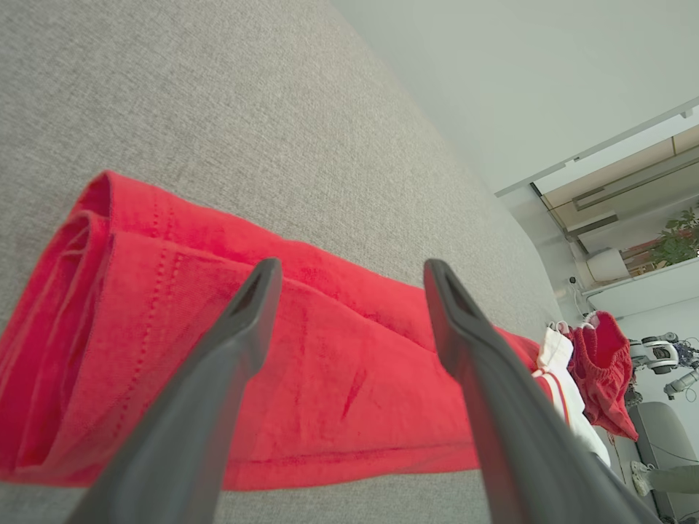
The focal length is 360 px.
Estimate the depth separation of the spot at pixel x=458, y=445 relative to the spot at pixel x=504, y=383. A rough figure will do.
Answer: approx. 14 centimetres
Find the real distance, not the image one, between the spot at pixel x=89, y=145 and the spot at pixel x=458, y=445. A rough figure will do.
Answer: approx. 23 centimetres
So how far away from us is the spot at pixel x=89, y=145 in this picture? A rough figure will do.
Answer: approx. 12 centimetres
Find which of the spot at pixel x=569, y=286 and the spot at pixel x=436, y=209 lies farther from the camera.
Answer: the spot at pixel x=569, y=286
Depth estimate for the spot at pixel x=679, y=316, please. A rough figure will do.
Answer: approx. 275 centimetres
